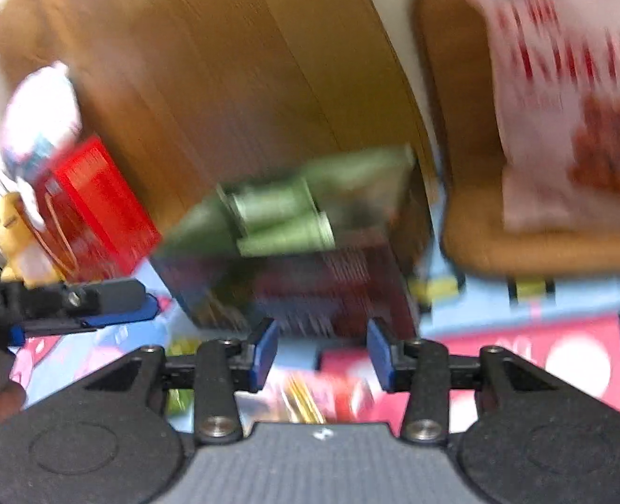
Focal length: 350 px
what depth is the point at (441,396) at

6.6 centimeters

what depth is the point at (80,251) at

43.7 centimeters

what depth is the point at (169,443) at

5.0 centimeters

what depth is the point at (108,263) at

44.2 centimeters

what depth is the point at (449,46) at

23.3 centimeters

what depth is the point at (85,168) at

39.4 centimeters

